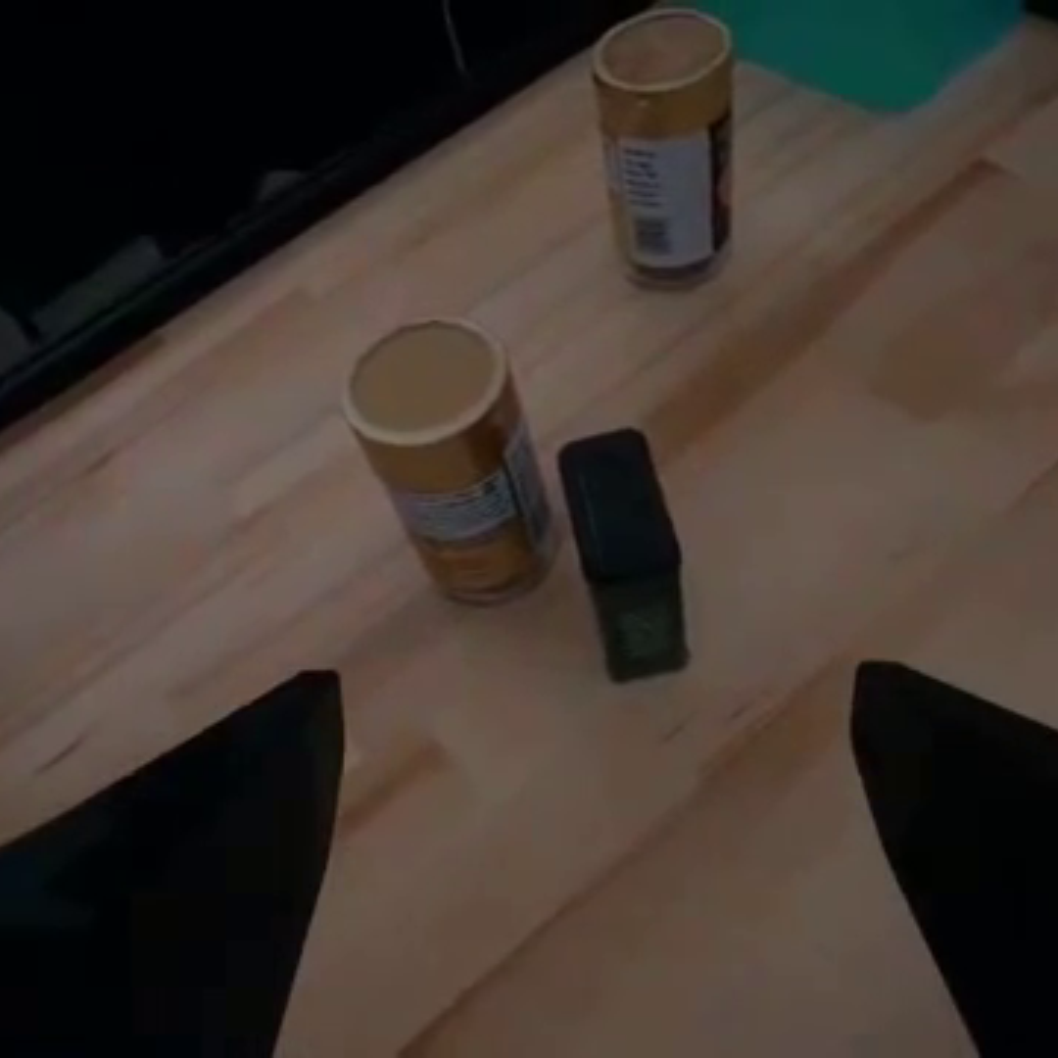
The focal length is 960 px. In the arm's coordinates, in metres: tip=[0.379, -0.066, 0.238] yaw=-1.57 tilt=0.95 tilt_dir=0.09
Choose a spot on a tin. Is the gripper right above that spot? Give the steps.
Tin: at (618, 551)
Going straight down, the gripper lands at: (640, 1010)
Error right in the image ≈ 0.003 m
Error up in the image ≈ 0.123 m
Image right, in the arm's axes = (cos(yaw), sin(yaw)) = (cos(-1.57), sin(-1.57)) = (0.001, -1.000)
Image up, in the arm's axes = (-sin(yaw), cos(yaw)) = (1.000, 0.001)
Move = error right × image right + error up × image up = 0.003 × (0.001, -1.000) + 0.123 × (1.000, 0.001) = (0.123, -0.003) m
New position = tip + move = (0.379, -0.066) + (0.123, -0.003) = (0.502, -0.069) m
Distance to move = √(0.123² + (-0.003)²) = 0.123 m
Lined up (within 0.02 m)? 0.123 ≥ 0.02, so no
